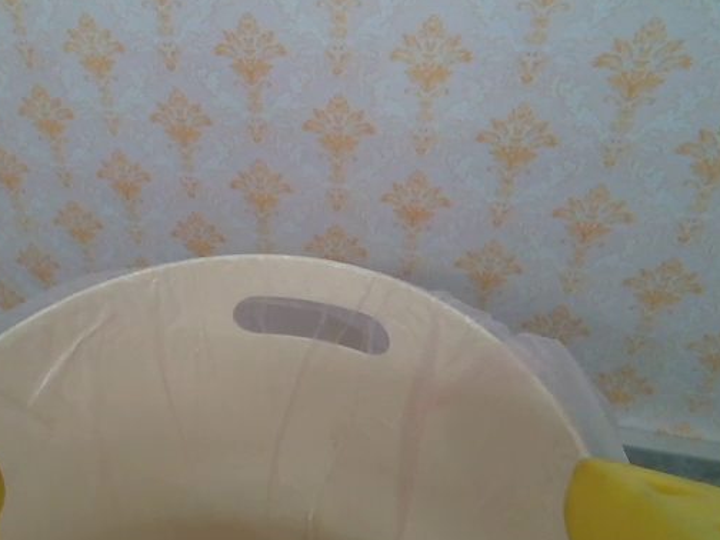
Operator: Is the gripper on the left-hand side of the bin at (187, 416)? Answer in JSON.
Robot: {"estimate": false}
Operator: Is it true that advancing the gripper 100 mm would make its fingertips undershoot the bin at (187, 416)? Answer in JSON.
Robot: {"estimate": true}
